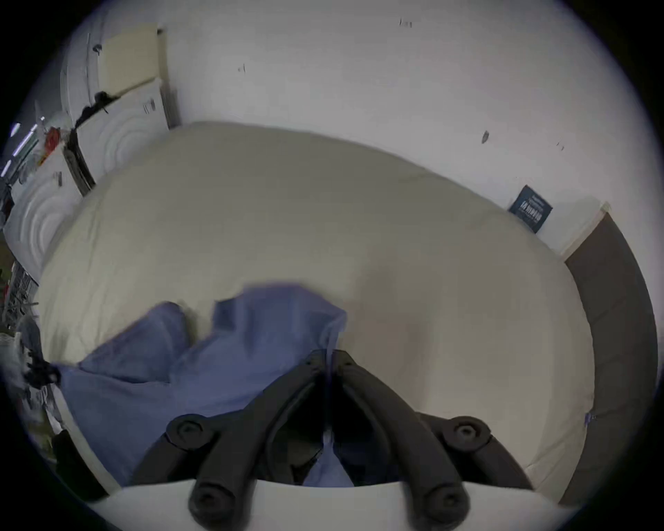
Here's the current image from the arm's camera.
the spot at pixel (x=235, y=143) camera depth (mm)	489
point-to-point distance the spot at pixel (x=348, y=127)–the spot at pixel (x=188, y=295) (mm)	690
how much farther the spot at pixel (x=348, y=127) is than the spot at pixel (x=188, y=295) (mm)	366
range the spot at pixel (x=464, y=162) to the spot at pixel (x=235, y=143) (mm)	743
the spot at pixel (x=464, y=162)/the spot at pixel (x=191, y=288) closer to camera	spot at pixel (x=191, y=288)
the spot at pixel (x=414, y=136)-the spot at pixel (x=445, y=364) closer to camera	spot at pixel (x=445, y=364)
distance from the spot at pixel (x=414, y=136) to the spot at pixel (x=445, y=364) (mm)	645
